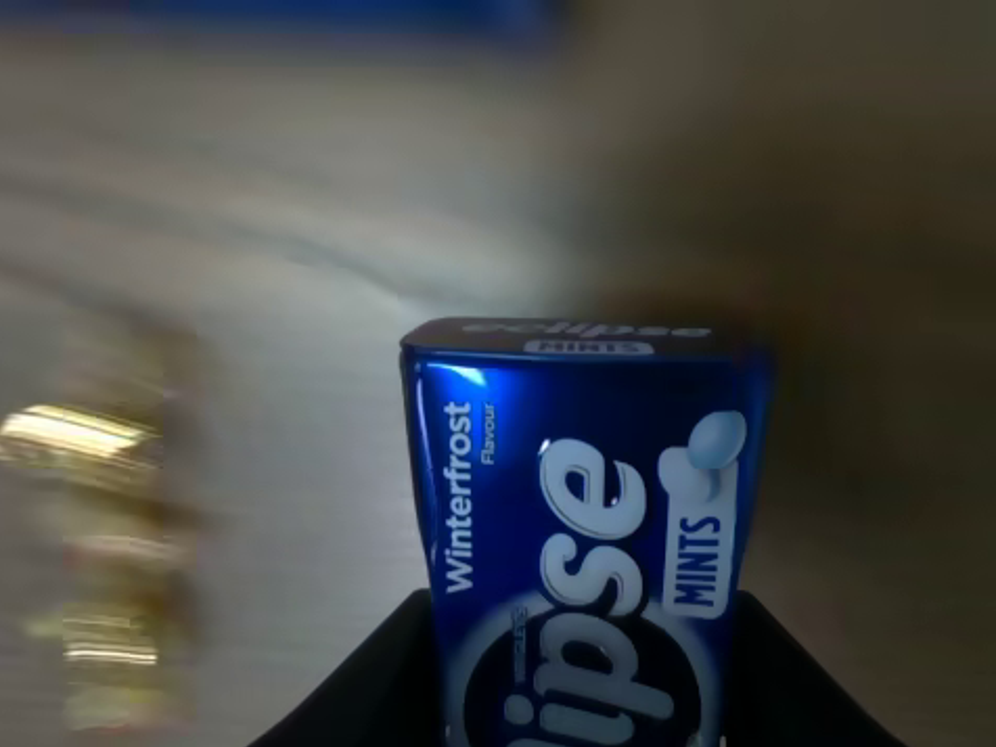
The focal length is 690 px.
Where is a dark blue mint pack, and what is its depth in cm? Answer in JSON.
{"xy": [586, 425], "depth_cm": 6.5}
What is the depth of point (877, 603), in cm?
16.5
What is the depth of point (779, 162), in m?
0.15
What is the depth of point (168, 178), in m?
0.15
